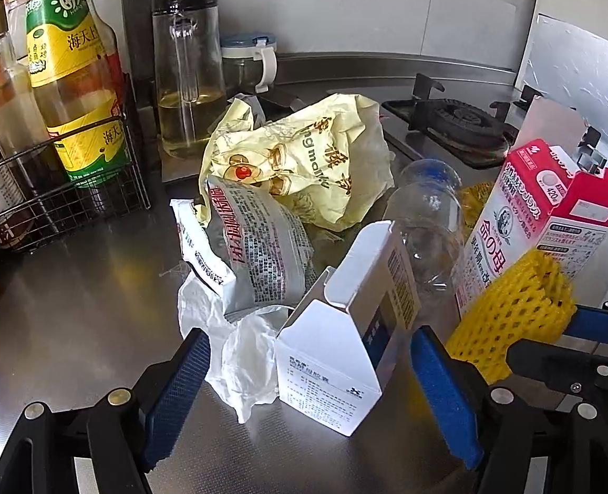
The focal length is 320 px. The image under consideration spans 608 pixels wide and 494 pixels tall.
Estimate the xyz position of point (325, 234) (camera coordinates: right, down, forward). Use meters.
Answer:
(0.017, -0.010, 0.254)

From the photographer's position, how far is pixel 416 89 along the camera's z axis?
479mm

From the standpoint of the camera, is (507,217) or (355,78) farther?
(355,78)

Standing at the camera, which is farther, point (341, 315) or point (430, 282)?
point (430, 282)

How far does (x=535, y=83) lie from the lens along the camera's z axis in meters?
0.724

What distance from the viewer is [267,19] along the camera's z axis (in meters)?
0.443

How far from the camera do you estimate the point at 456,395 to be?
0.074 metres

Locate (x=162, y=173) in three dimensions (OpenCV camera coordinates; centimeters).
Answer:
(-14.3, -7.4, 29.9)

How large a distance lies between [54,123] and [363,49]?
22.71 inches

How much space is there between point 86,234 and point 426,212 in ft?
0.924

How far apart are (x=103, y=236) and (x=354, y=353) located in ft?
0.814

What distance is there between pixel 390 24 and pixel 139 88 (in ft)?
1.636

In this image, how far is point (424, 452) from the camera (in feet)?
0.470

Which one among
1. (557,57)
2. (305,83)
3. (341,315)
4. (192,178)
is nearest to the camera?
(341,315)

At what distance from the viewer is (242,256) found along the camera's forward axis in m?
0.164

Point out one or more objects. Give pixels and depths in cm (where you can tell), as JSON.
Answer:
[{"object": "silver wrapper", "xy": [260, 245], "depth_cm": 17.2}, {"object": "clear plastic bottle", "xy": [428, 225]}, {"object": "steel tabletop", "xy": [64, 330], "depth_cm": 18.0}, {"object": "white box", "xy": [338, 350], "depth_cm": 9.6}, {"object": "yellow bag", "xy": [307, 162], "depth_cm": 20.8}]

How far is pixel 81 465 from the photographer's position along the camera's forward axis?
0.120m

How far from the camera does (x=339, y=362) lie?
0.100 m
